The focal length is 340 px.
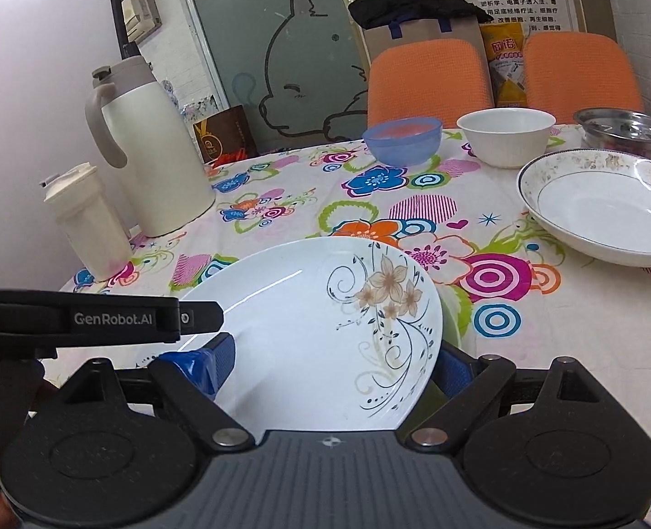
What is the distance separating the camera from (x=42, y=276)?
0.435 meters

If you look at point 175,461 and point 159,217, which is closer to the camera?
point 175,461

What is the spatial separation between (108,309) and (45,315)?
26 mm

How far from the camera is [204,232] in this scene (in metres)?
0.404

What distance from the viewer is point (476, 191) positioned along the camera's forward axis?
0.975 ft

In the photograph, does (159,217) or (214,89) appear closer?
(159,217)

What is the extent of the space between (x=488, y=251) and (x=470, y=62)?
0.755m

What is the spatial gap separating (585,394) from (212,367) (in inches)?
4.63

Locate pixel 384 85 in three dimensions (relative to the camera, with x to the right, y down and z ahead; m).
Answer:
(0.166, -0.508, 0.865)

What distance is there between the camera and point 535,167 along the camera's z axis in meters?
0.247

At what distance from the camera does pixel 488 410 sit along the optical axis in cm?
6.7

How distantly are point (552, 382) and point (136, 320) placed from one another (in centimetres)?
13.7

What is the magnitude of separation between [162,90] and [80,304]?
1.387ft

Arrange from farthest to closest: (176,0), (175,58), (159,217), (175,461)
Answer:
(175,58) > (176,0) > (159,217) > (175,461)

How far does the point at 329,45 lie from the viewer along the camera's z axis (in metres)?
1.297

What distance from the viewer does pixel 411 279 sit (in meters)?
0.155

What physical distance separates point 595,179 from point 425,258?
19.1 centimetres

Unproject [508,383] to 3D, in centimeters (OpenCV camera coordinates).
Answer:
(4.7, 3.1, 7.5)

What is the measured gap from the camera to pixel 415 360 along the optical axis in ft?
0.423

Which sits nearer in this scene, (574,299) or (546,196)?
(574,299)

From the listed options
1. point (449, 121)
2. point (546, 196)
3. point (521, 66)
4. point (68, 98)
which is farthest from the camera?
point (521, 66)

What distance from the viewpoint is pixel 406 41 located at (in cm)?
97.5

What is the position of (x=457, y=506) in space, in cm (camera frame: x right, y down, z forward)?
(1.9, 3.6, 3.8)
